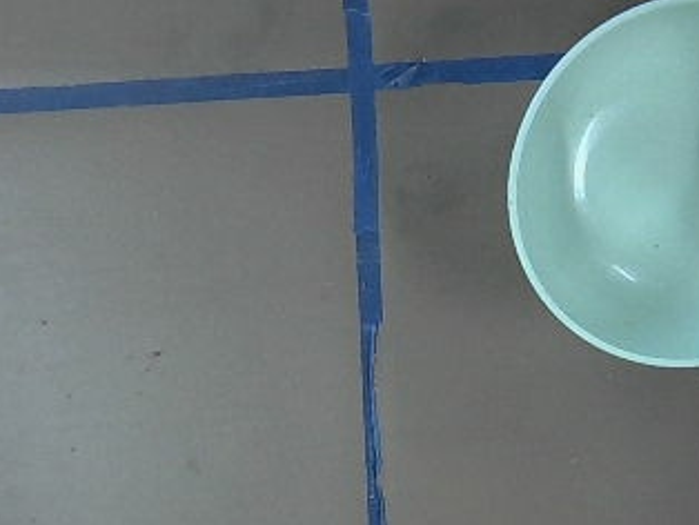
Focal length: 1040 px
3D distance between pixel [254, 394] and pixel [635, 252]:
17.4 cm.
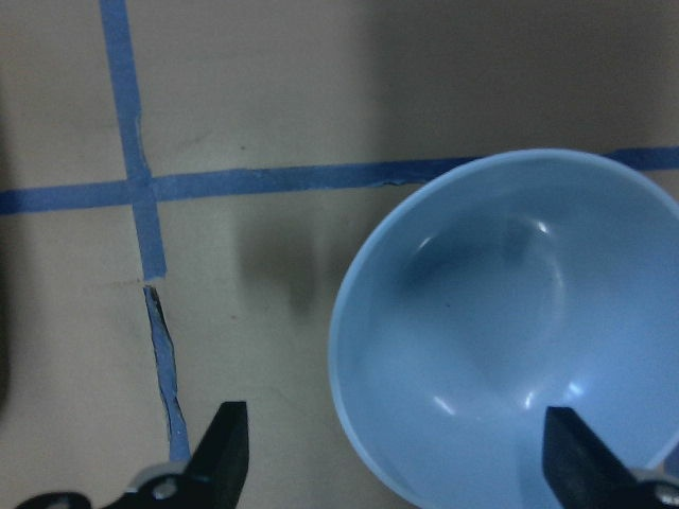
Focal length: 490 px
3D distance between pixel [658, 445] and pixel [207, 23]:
23.7 cm.
